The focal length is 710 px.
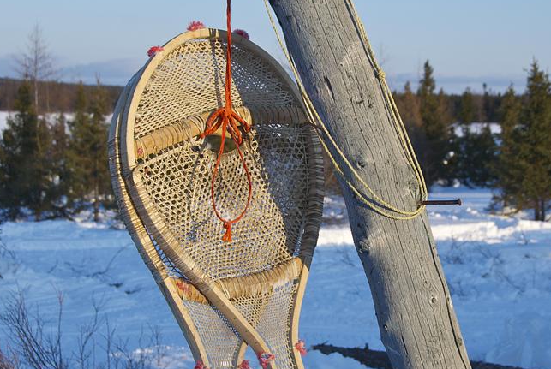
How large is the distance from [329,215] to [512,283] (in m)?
9.66

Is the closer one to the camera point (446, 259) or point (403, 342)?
point (403, 342)

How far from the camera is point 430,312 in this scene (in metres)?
2.41

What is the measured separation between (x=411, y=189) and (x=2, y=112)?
48.4 meters

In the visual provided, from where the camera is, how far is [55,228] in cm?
1646

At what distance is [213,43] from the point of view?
2829 millimetres

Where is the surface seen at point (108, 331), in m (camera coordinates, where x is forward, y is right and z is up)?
(7.27, -1.69, -1.49)

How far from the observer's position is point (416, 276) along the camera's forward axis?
7.87 ft

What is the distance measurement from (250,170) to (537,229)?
1151 centimetres

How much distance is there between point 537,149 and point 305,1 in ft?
52.6

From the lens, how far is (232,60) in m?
2.90

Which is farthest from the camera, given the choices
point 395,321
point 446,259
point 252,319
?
point 446,259

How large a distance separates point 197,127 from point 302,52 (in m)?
0.51

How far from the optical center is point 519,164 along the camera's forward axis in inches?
681

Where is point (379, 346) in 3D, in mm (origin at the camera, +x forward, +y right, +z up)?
(6679, 987, -1544)

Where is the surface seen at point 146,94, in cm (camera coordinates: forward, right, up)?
(266, -47, 33)

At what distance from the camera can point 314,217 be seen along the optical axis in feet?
9.89

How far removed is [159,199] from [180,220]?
4.8 inches

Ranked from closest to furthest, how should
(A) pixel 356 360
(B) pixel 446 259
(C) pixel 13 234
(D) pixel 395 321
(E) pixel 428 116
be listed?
(D) pixel 395 321
(A) pixel 356 360
(B) pixel 446 259
(C) pixel 13 234
(E) pixel 428 116

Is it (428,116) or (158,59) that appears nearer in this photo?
(158,59)

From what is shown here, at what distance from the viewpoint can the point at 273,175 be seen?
9.83 feet

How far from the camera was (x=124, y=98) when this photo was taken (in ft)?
8.51
